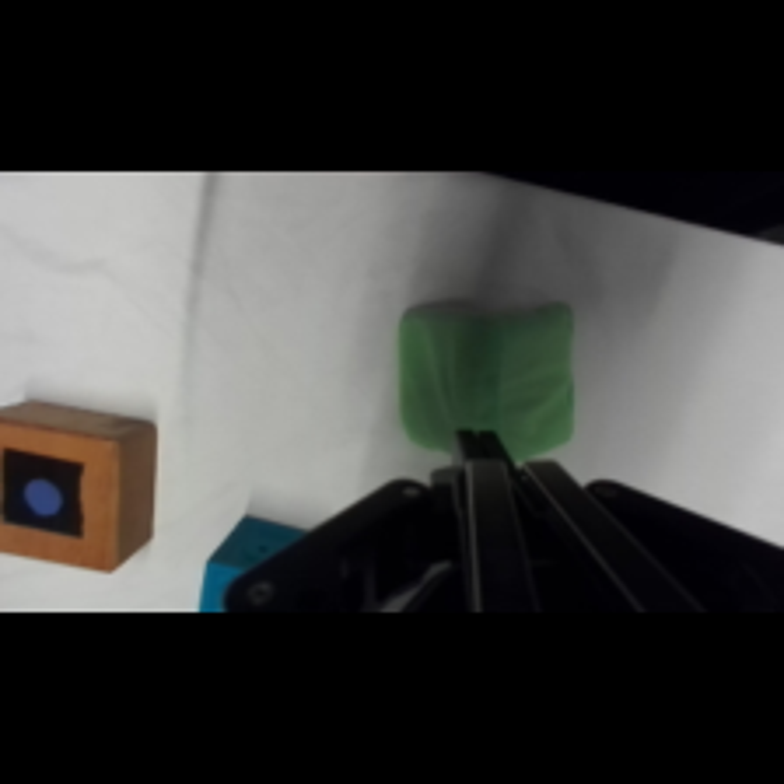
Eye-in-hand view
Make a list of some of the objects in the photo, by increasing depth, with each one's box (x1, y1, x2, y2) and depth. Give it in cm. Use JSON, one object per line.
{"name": "green cloth", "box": [399, 304, 574, 462], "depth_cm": 21.7}
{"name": "wooden cube", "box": [0, 402, 158, 570], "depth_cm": 24.6}
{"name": "blue block", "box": [200, 518, 304, 612], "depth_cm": 25.7}

